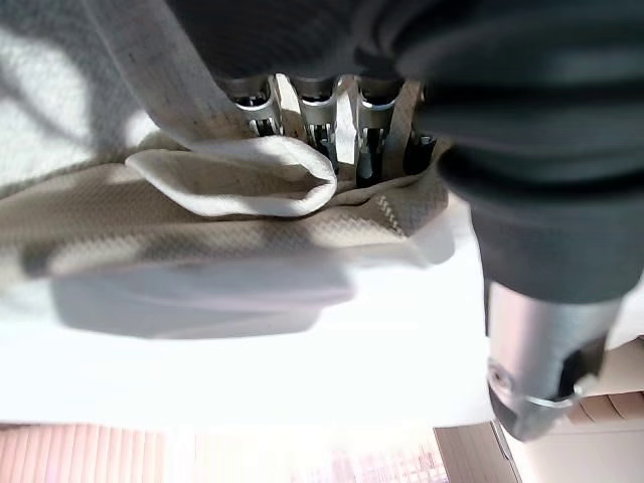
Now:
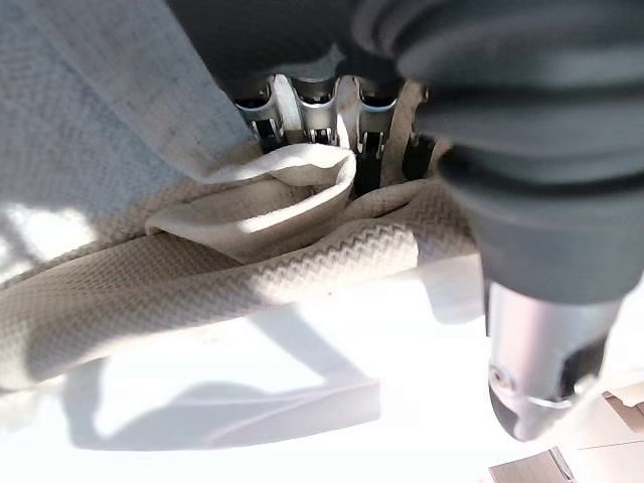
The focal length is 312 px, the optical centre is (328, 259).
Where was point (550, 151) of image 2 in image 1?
on the gripper
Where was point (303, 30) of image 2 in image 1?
on the gripper
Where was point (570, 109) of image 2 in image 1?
on the gripper
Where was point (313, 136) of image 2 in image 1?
on the gripper
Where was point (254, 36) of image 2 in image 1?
on the gripper
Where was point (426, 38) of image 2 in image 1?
on the gripper
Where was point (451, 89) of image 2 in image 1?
on the gripper
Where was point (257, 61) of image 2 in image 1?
on the gripper
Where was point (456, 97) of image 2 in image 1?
on the gripper
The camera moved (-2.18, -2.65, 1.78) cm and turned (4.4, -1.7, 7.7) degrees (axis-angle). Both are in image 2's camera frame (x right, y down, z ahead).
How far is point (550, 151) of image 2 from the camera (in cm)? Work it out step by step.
Same point in image 1: it moves with the camera, so can't triangulate
Depth by eye ≈ 4.8 cm
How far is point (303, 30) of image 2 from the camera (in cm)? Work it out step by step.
Same point in image 1: it moves with the camera, so can't triangulate
Depth by eye ≈ 6.0 cm
